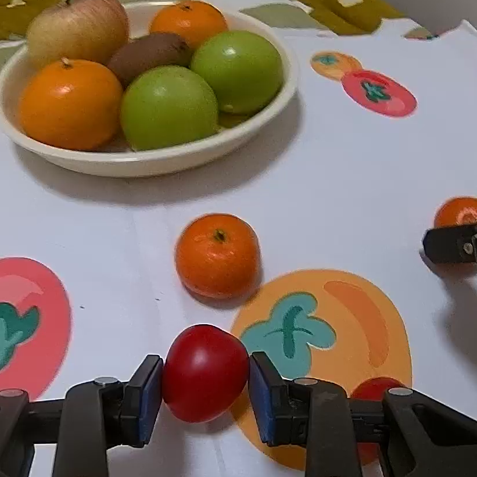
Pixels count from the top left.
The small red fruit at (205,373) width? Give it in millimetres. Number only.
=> 28
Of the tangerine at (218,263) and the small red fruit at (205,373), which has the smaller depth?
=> small red fruit
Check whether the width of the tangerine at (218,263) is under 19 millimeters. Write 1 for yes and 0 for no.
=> 0
